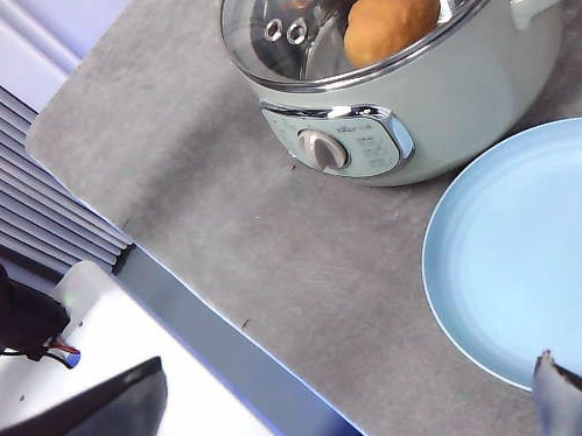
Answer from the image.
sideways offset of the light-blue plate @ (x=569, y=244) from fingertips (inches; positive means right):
6
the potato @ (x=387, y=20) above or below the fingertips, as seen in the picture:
above
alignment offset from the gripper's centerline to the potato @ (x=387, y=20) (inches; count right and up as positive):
(1, 4)
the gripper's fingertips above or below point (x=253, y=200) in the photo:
below
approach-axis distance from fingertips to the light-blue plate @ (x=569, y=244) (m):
0.23
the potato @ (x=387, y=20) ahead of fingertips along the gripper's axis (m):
0.31
